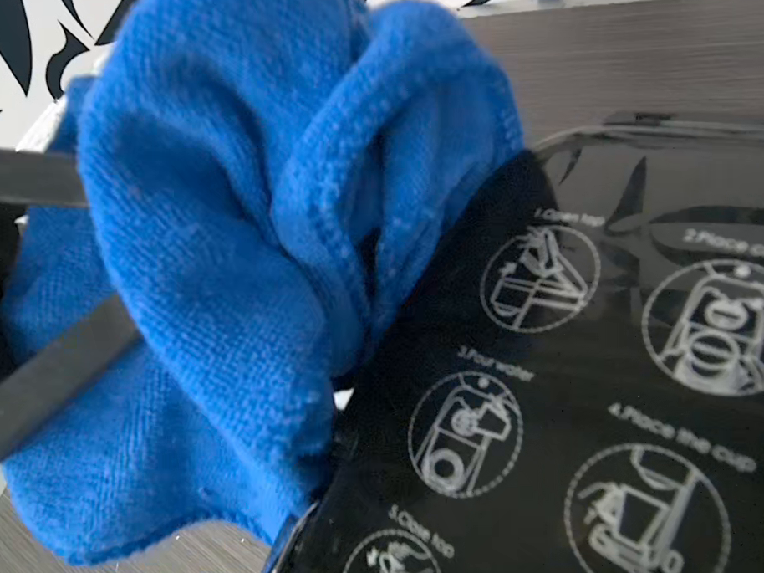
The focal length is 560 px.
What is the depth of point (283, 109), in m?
0.09
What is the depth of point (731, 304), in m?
0.09
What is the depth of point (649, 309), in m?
0.09
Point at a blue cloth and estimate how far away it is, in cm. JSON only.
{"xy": [287, 132], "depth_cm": 9.1}
